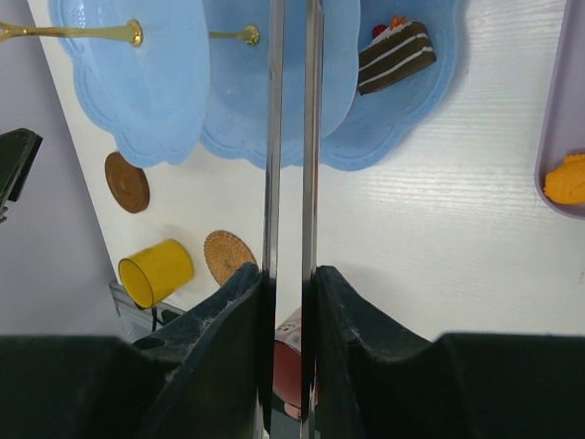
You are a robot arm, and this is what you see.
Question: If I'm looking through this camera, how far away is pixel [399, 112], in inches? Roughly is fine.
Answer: approximately 14 in

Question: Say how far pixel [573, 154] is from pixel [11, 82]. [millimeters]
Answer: approximately 814 mm

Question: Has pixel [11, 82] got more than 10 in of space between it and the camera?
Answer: yes

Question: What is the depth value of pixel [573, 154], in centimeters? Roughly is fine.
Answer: approximately 28 cm

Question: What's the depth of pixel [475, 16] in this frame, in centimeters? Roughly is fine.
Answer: approximately 29 cm

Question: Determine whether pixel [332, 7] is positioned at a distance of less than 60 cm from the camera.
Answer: yes

